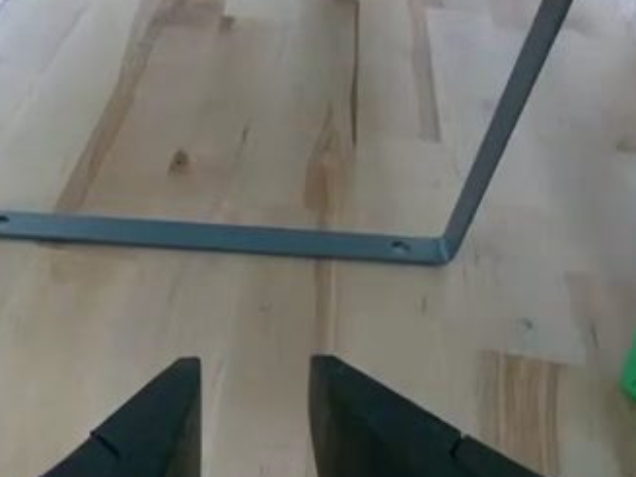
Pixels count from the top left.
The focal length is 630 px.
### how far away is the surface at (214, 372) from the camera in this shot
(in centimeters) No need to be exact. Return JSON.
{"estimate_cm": 22}

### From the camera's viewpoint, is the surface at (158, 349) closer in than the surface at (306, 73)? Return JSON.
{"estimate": true}

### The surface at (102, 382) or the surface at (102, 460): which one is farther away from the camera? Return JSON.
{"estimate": "surface at (102, 382)"}

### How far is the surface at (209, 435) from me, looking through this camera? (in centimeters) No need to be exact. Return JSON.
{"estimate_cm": 20}

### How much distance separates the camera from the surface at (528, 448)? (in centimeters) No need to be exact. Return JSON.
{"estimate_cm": 22}

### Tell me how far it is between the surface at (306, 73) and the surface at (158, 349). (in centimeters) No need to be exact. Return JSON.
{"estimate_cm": 21}

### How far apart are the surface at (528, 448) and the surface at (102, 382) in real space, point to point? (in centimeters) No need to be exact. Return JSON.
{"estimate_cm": 15}

